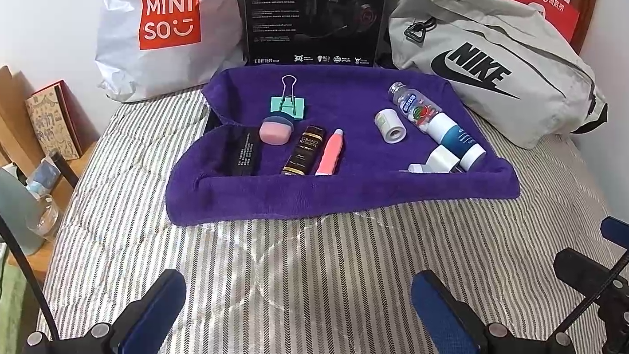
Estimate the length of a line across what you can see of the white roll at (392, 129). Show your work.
True size ≈ 4.1 cm
Edge pixels: (381, 110), (399, 141)
Apparent size = √((399 − 381)² + (141 − 110)²) = 36 px
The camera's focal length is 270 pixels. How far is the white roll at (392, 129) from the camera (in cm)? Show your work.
Depth = focal length × true size / apparent size = 270 × 4.1 / 36 = 30.8 cm
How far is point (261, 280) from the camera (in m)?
0.213
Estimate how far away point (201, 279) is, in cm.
21.2
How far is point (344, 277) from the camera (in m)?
0.215
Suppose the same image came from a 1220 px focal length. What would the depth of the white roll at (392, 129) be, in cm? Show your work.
Depth = focal length × true size / apparent size = 1220 × 4.1 / 36 = 138.9 cm
